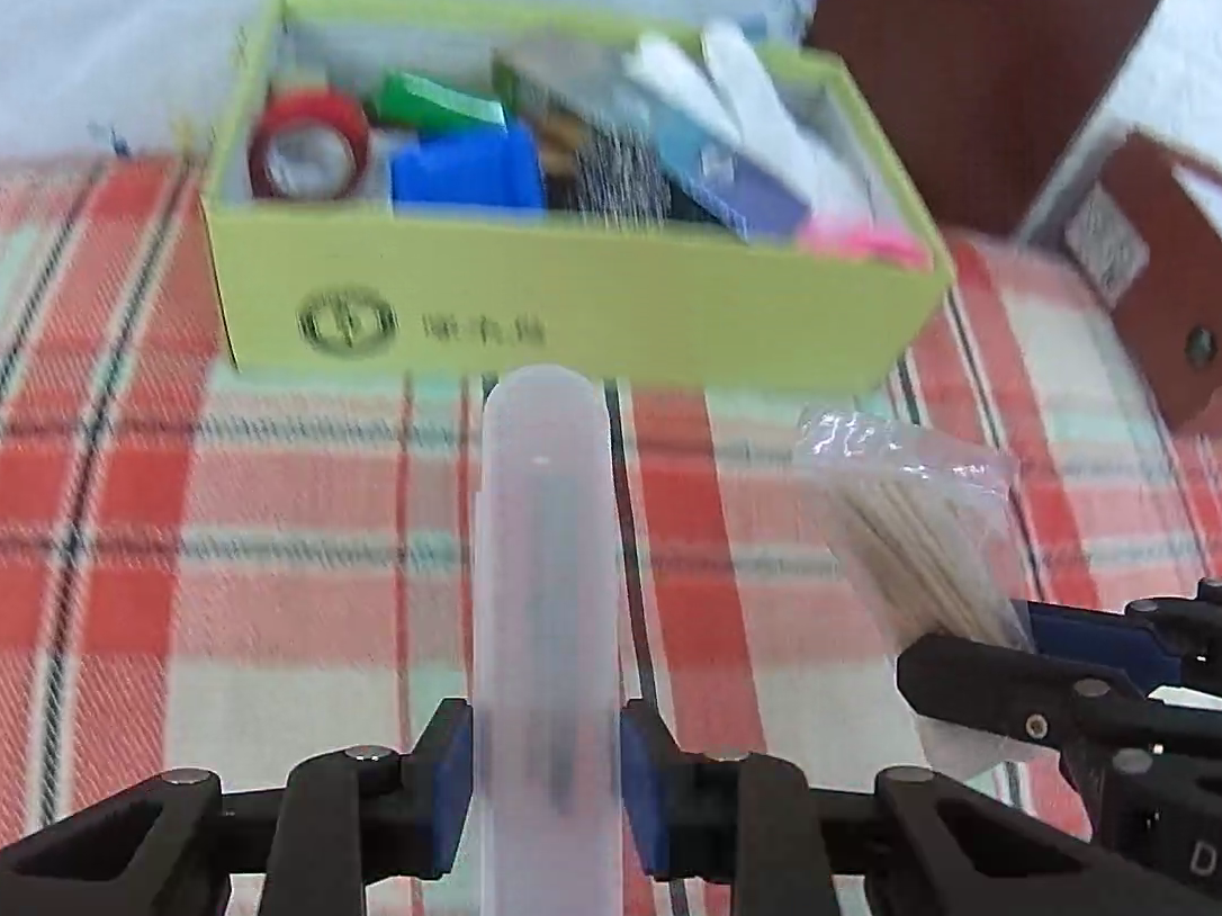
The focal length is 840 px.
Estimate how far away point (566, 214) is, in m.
0.294
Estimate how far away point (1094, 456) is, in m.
0.387
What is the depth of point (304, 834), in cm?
8.2
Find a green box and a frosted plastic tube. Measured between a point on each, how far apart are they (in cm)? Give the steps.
Green box: pixel (356, 289), depth ≈ 27.4 cm
Frosted plastic tube: pixel (544, 538), depth ≈ 15.8 cm
Gap across the image ≈ 10.4 cm
Depth gap = 27.4 − 15.8 = 11.6 cm
Total distance = √(gap across the image² + depth gap²) = √(10.4² + 11.6²) = 15.6 cm
